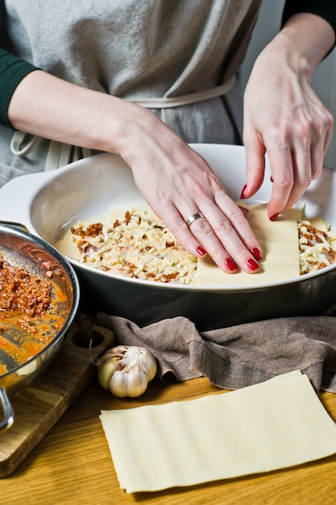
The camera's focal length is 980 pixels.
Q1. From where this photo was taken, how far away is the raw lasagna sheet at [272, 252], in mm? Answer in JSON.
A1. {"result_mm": 1104}

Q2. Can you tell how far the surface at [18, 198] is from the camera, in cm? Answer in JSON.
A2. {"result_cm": 111}

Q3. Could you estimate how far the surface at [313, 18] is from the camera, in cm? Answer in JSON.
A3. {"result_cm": 131}

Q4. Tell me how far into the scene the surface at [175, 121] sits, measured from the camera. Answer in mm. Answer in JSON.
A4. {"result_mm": 1291}

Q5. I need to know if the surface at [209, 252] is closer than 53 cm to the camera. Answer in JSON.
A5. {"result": false}

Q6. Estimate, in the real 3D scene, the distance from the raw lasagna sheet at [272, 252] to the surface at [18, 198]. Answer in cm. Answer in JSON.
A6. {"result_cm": 29}

